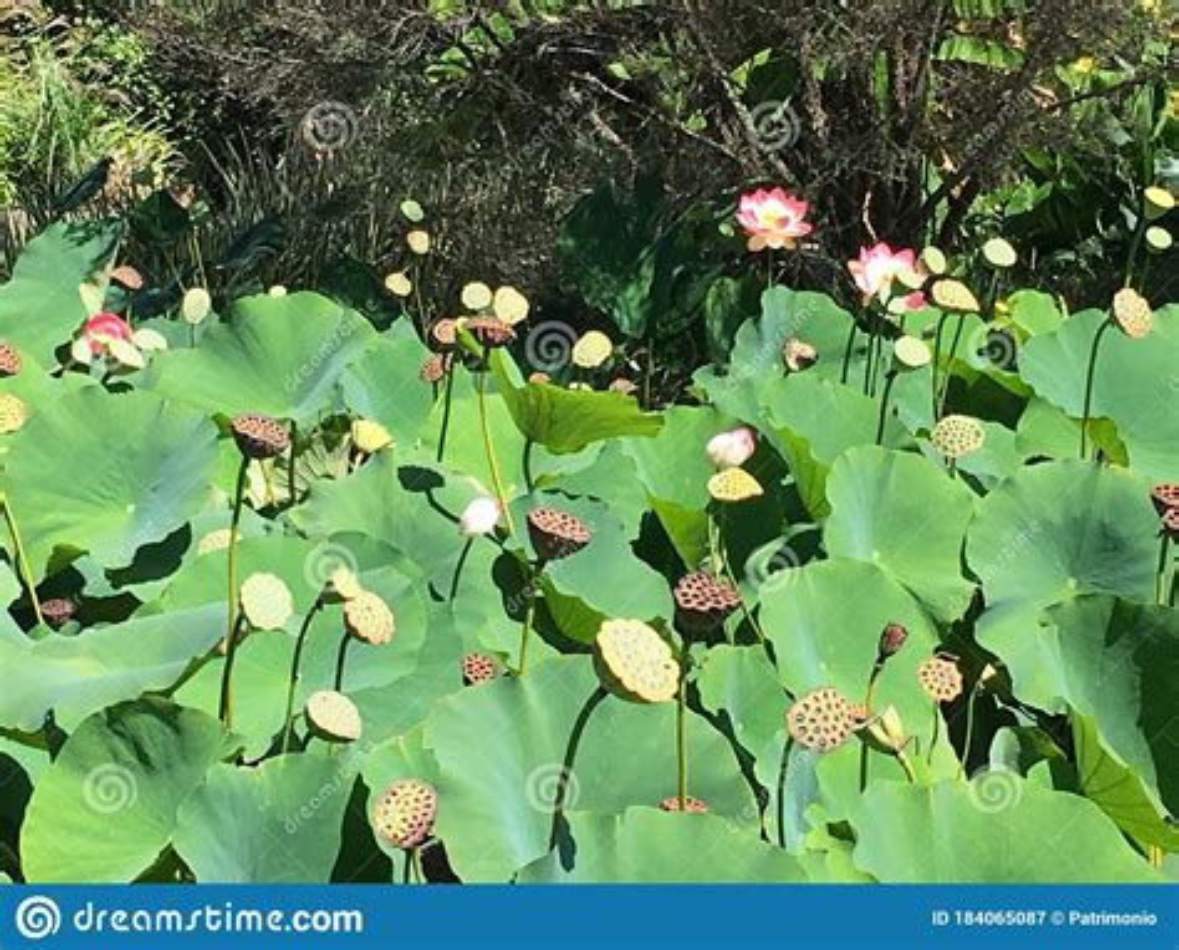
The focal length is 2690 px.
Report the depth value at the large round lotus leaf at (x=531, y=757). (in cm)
356cm
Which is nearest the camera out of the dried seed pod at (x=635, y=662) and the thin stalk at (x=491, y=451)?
the dried seed pod
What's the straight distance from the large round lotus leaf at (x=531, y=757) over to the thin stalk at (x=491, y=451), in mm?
971mm
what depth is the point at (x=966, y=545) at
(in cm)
422cm
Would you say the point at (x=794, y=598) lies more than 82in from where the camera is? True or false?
true
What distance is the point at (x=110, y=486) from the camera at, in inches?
169in
